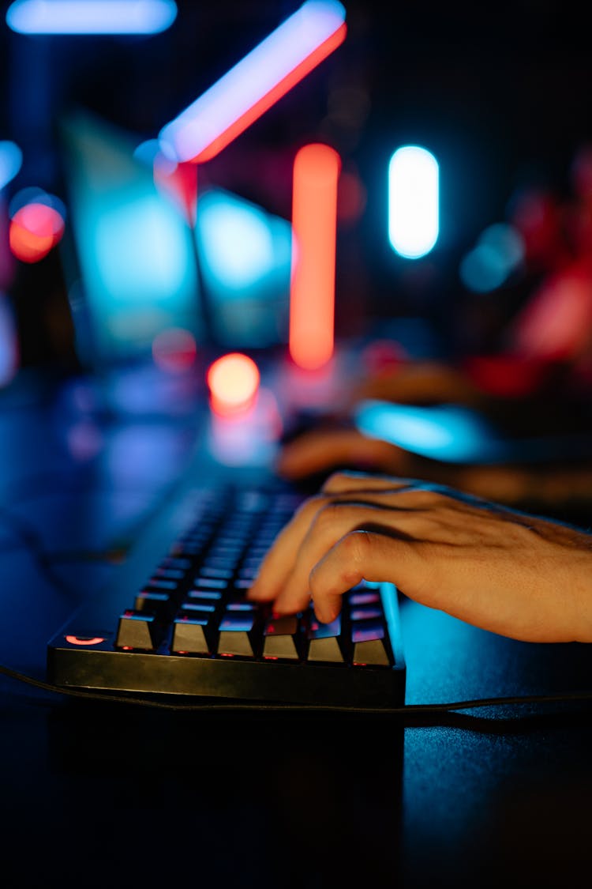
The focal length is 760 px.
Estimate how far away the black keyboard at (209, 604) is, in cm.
35.0
